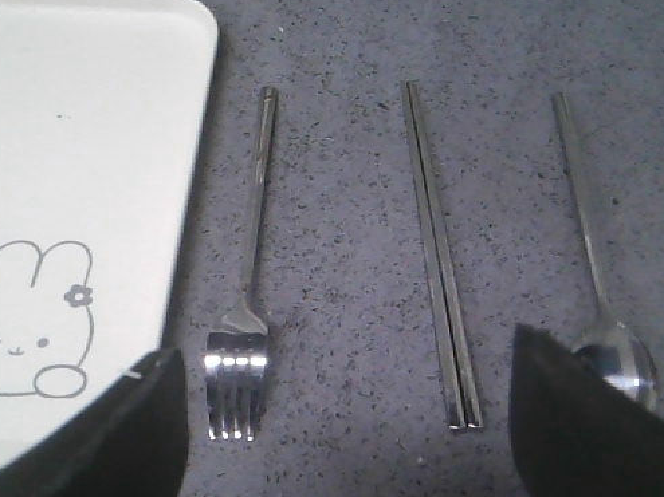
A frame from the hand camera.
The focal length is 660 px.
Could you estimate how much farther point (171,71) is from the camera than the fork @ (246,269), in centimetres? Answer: 6.0 cm.
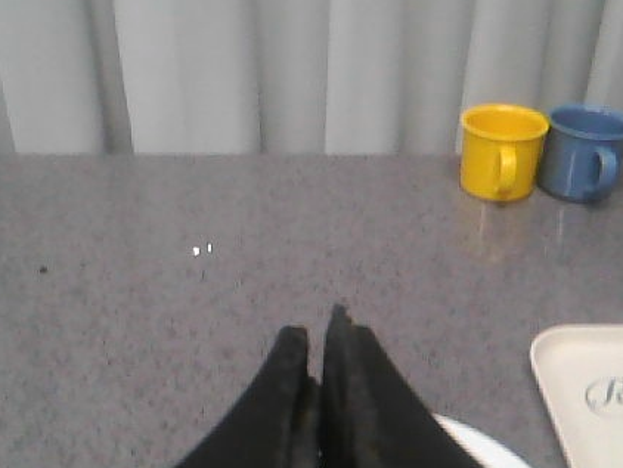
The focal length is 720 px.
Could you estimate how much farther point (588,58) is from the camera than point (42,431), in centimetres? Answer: 27.1 cm.
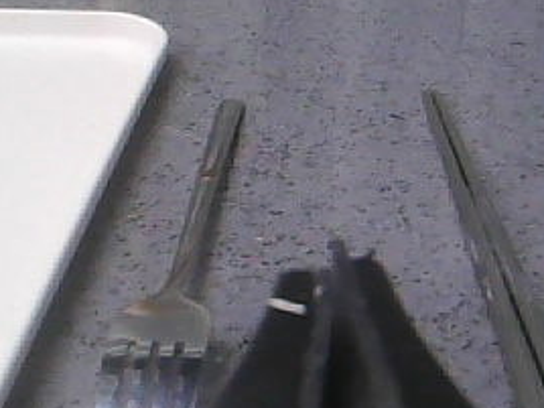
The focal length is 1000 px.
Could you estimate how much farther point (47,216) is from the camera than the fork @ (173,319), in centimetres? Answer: 6.5 cm.
